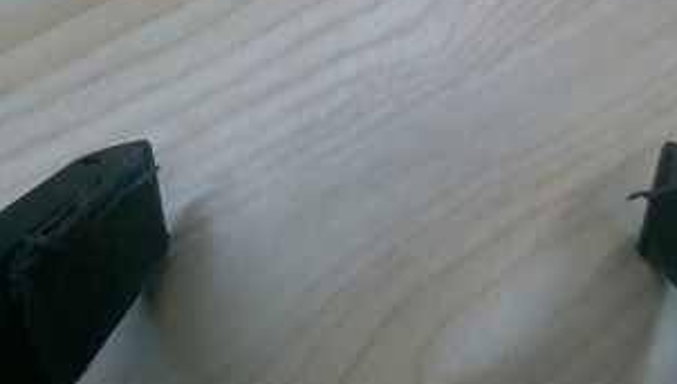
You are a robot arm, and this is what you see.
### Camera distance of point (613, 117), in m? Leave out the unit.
0.107

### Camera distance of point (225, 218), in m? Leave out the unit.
0.112

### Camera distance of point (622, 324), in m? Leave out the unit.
0.100

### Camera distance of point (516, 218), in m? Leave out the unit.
0.106

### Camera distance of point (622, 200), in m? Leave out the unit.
0.103

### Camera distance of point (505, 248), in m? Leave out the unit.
0.105

